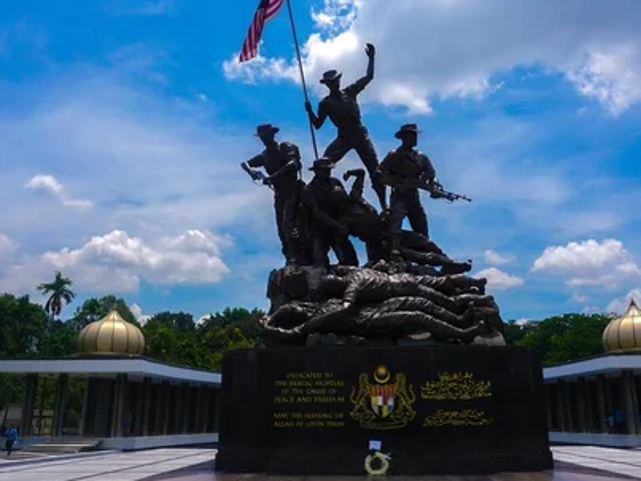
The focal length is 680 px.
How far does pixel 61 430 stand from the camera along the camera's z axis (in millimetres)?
29885

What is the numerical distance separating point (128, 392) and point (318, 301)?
1797cm

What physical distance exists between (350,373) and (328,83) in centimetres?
666

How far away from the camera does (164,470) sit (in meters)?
15.8

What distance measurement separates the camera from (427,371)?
12.3 m

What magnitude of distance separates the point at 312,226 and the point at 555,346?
161ft

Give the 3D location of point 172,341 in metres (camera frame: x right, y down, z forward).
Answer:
(-10.57, 7.22, 49.92)

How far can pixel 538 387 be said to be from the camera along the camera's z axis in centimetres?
1235

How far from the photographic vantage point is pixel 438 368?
12285 mm

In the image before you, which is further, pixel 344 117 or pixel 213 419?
pixel 213 419

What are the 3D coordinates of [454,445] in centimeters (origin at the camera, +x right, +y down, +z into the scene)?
(233, 356, 1198)

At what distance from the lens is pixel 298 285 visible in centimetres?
1410

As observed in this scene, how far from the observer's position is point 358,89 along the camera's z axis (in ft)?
51.1

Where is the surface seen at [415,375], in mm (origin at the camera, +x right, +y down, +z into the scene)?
(1711, 2396, 12260)

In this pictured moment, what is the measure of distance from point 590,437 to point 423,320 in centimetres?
1914

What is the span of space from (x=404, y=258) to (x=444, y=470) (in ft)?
15.1

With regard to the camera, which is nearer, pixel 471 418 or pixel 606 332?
pixel 471 418

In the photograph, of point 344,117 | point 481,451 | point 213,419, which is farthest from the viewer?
point 213,419

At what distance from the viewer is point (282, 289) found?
14345mm

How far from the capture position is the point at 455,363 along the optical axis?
40.4 feet

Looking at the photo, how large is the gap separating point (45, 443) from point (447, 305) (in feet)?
66.7

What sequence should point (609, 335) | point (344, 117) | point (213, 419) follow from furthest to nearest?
1. point (213, 419)
2. point (609, 335)
3. point (344, 117)

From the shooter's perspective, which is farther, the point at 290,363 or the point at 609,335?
the point at 609,335
